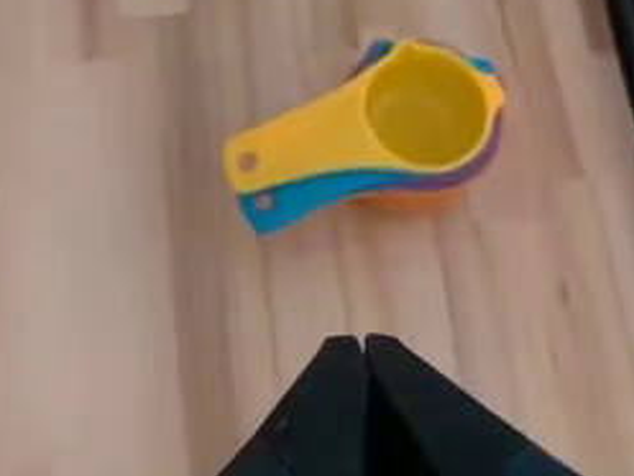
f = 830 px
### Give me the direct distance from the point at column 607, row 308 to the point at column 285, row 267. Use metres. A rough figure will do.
0.18 m

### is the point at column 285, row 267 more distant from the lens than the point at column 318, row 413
yes

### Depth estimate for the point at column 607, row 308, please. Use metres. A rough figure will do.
0.46 m

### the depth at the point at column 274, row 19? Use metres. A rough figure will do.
0.49 m

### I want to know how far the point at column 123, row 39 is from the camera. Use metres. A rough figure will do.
0.47 m

